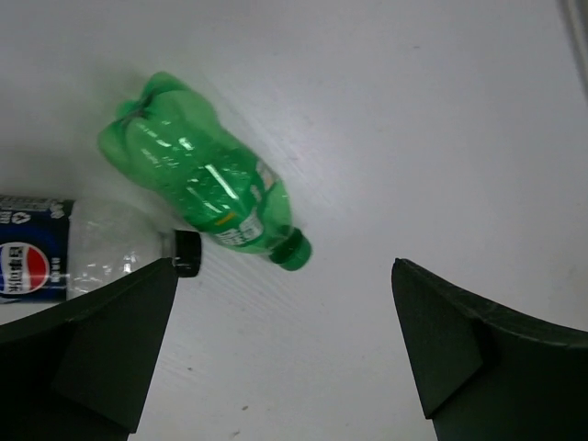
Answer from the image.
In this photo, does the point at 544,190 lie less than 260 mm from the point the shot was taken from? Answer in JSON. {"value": false}
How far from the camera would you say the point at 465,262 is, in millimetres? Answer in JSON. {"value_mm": 396}
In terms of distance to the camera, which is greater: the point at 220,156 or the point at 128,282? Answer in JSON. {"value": "point at 220,156"}
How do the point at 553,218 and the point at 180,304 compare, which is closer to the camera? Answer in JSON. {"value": "point at 180,304"}
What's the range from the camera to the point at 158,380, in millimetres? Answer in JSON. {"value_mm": 278}
